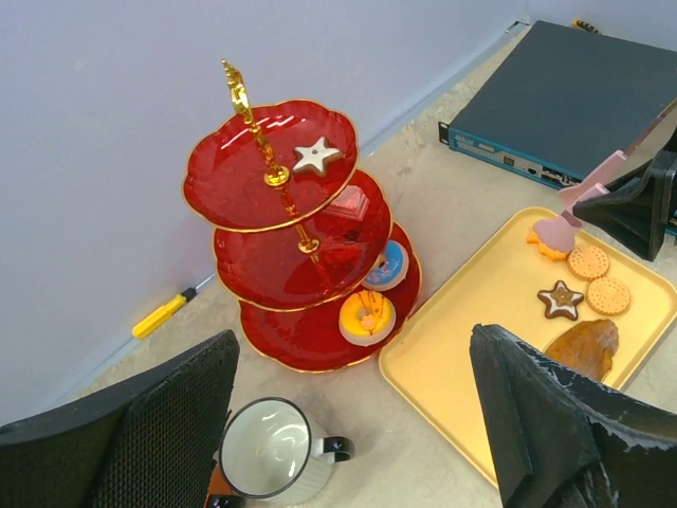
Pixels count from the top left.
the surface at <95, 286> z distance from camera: 23.2 in.
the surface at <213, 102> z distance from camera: 21.9 in.
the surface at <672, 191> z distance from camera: 11.1 in.
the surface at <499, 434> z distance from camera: 4.5 in.
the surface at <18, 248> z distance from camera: 20.1 in.
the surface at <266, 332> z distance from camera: 22.3 in.
